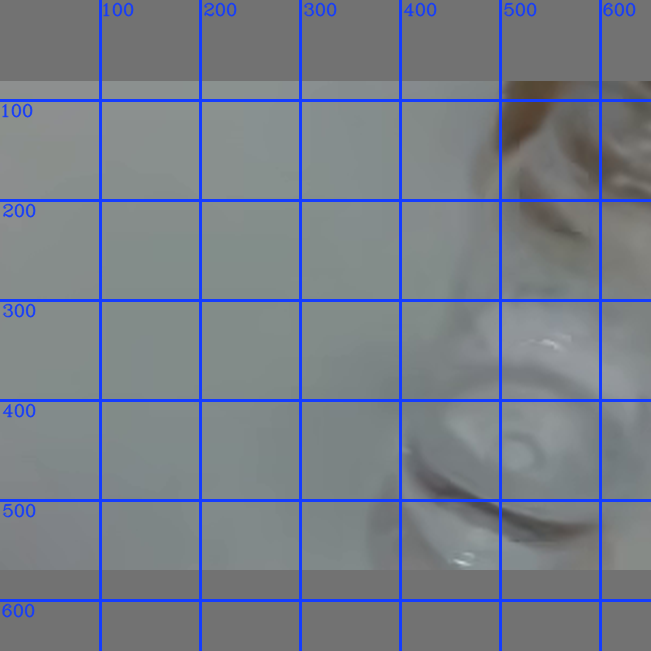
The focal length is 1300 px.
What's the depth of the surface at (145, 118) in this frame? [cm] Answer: ~40.9 centimeters
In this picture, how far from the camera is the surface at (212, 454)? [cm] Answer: ~33.3 centimeters
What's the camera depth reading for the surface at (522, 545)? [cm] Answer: ~32.5 centimeters
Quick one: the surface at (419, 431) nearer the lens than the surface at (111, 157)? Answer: Yes
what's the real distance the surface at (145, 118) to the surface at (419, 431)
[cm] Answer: ~14.0 centimeters
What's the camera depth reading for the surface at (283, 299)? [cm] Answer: ~36.8 centimeters
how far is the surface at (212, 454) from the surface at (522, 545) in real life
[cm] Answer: ~8.1 centimeters
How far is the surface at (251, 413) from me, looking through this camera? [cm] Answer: ~34.2 centimeters
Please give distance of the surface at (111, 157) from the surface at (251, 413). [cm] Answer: ~10.3 centimeters
